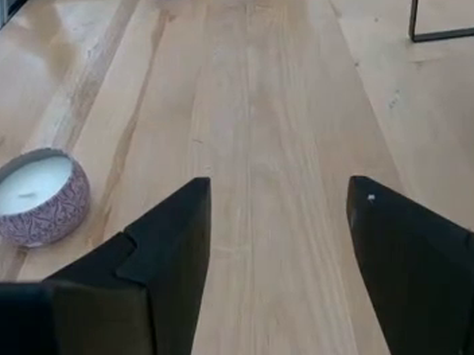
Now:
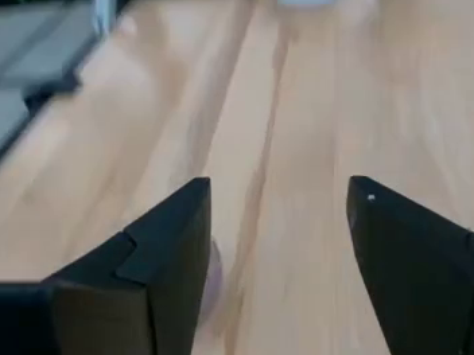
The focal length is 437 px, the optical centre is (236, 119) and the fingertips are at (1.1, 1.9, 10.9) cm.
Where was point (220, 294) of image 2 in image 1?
[90, 215]
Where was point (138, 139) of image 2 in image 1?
[26, 109]
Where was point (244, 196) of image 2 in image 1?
[117, 142]
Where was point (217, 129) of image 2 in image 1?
[98, 94]
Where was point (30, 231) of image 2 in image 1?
out of view
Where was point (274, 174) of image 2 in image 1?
[143, 122]
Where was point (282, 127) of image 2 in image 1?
[153, 87]
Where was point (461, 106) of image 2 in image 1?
[296, 60]
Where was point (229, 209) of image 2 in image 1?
[103, 153]
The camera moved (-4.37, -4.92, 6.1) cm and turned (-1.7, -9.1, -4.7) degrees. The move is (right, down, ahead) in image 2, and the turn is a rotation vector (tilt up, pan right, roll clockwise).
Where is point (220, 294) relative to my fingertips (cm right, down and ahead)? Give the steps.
Same point in image 1: (90, 215)
Lens distortion: small
With the camera's turn undone = (90, 215) rotated by (1.7, 9.1, 4.7) degrees = (158, 189)
Disparity in y = 189 - 294 = -105 px
Pixels from centre = 189 - 119 = 70 px
Depth = (focal length * move down - pixels from centre * move ahead) / disparity = (437 * (-4.92) - 70 * 6.1) / (-105) = (-2150.04 - 427) / (-105) = -2577.04 / (-105) = 24.5 cm
Right of the camera = (x - centre x) * depth / focal length = (220 - 236) * 24.5 / 437 = -0.9 cm
Down from the camera = (y - centre y) * depth / focal length = (294 - 119) * 24.5 / 437 = 9.8 cm
From the fingertips = (right, down, depth) - fingertips = (-0.9, 9.8, 24.5) - (1.1, 1.9, 10.9) = (-2.0, 7.9, 13.6) cm
Is that point where the fingertips would close? no
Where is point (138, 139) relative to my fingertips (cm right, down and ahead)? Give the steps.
Same point in image 1: (26, 109)
Lens distortion: small
With the camera's turn undone = (26, 109) rotated by (1.7, 9.1, 4.7) degrees = (108, 84)
Disparity in y = 84 - 139 = -55 px
Pixels from centre = 84 - 119 = -35 px
Depth = (focal length * move down - pixels from centre * move ahead) / disparity = (437 * (-4.92) - (-35) * 6.1) / (-55) = (-2150.04 - (-213.5)) / (-55) = -1936.54 / (-55) = 35.2 cm
Right of the camera = (x - centre x) * depth / focal length = (138 - 236) * 35.2 / 437 = -7.9 cm
Down from the camera = (y - centre y) * depth / focal length = (139 - 119) * 35.2 / 437 = 1.6 cm
From the fingertips = (right, down, depth) - fingertips = (-7.9, 1.6, 35.2) - (1.1, 1.9, 10.9) = (-9.0, -0.3, 24.3) cm
Is that point where the fingertips would close? no
